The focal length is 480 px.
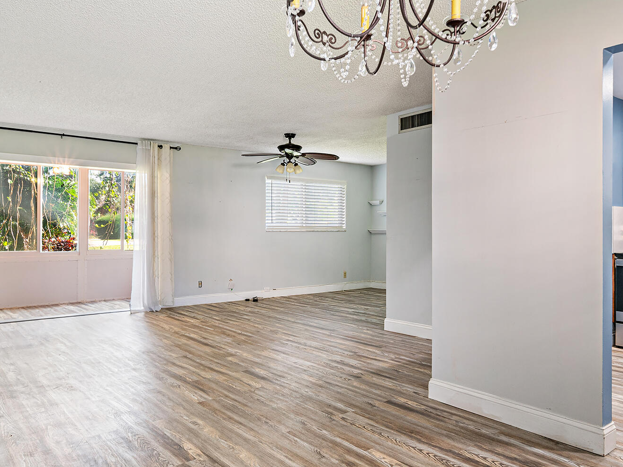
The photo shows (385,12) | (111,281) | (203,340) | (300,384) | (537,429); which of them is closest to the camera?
(385,12)

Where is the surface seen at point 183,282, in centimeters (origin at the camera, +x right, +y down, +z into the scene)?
(-199, 76, 747)

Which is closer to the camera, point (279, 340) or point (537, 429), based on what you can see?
point (537, 429)

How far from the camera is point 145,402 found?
10.7 ft

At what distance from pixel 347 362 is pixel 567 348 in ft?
6.62

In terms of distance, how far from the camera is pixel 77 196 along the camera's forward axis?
8.17 meters

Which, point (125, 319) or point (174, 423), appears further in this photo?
point (125, 319)

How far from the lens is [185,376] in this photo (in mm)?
3873

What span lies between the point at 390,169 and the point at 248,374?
3.00 metres

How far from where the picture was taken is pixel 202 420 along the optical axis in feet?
9.72

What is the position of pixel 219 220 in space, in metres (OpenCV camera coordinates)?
(-1.53, -0.22, 7.89)

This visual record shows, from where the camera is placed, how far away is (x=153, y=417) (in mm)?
3006

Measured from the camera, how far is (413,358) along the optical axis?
4402 millimetres

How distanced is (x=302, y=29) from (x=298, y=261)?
238 inches

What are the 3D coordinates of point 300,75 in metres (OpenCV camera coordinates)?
(-0.10, -1.38, 4.17)

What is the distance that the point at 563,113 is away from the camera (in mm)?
2690

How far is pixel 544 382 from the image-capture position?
9.07 ft

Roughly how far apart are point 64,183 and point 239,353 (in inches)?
209

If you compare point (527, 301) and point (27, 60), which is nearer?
point (527, 301)

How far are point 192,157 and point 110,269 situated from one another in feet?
8.68

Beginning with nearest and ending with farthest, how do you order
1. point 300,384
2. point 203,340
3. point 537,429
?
point 537,429
point 300,384
point 203,340

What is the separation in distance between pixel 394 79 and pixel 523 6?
1519 millimetres

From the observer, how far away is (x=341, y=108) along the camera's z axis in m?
5.34
